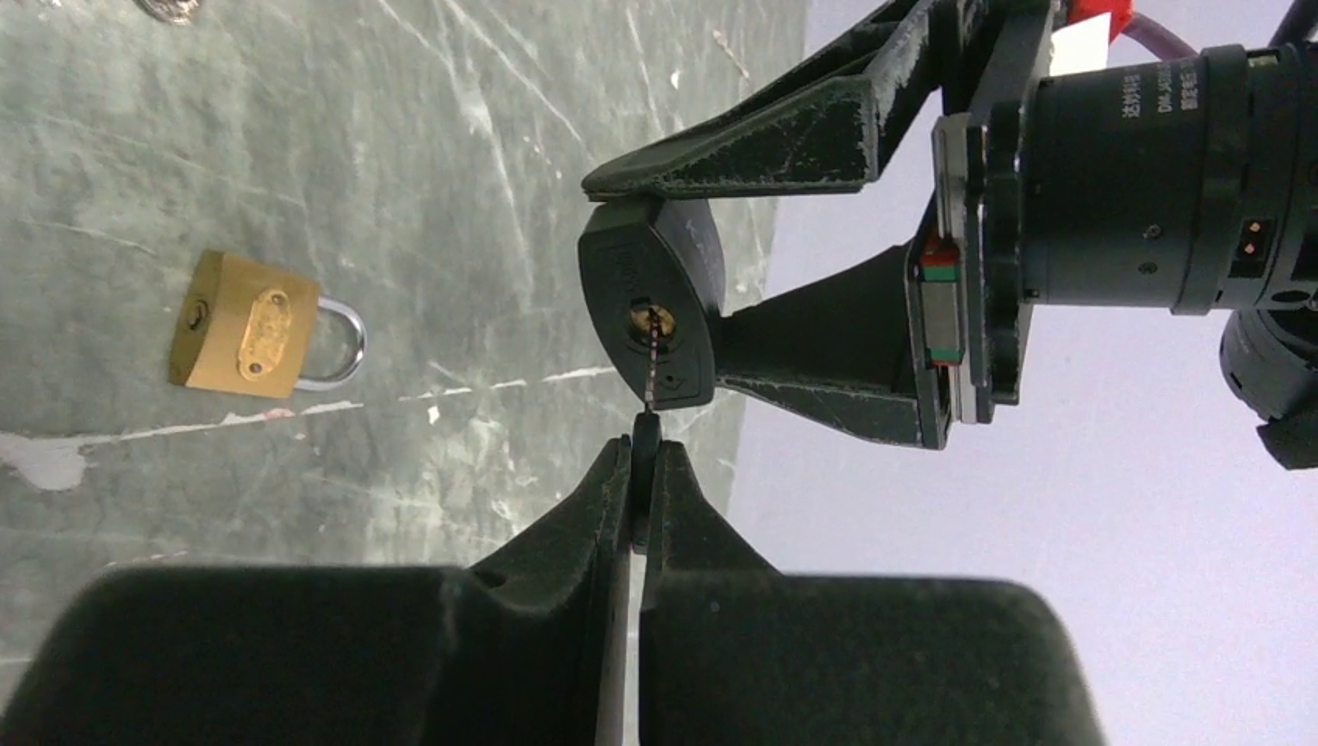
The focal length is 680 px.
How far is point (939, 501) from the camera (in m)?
0.628
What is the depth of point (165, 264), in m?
0.172
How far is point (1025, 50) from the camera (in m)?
0.153
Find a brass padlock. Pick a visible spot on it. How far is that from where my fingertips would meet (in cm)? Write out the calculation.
Where the fingertips would meet: pixel (645, 454), depth ≈ 14.9 cm
Brass padlock: pixel (254, 303), depth ≈ 18.3 cm
Forward = object depth − fingertip depth = 18.3 − 14.9 = 3.4 cm
Right of the fingertips ≈ -10.8 cm
Down from the fingertips ≈ -3.7 cm
Straight-line distance = √(forward² + right² + down²) = √(3.4² + (-10.8)² + (-3.7)²) = 11.9 cm
